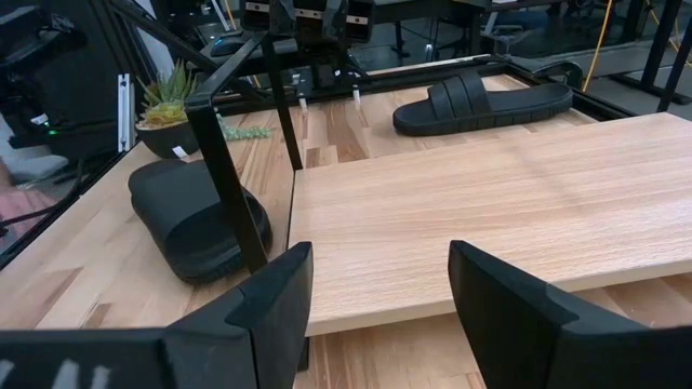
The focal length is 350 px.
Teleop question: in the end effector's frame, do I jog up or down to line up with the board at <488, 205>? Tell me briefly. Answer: Move the gripper down.
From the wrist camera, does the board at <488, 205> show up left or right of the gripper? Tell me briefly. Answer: Measured against the claw, the board at <488, 205> lies right.
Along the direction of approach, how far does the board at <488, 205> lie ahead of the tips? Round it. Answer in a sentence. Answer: Along where the gripper points, the separation between its tips and the board at <488, 205> is 16 cm.
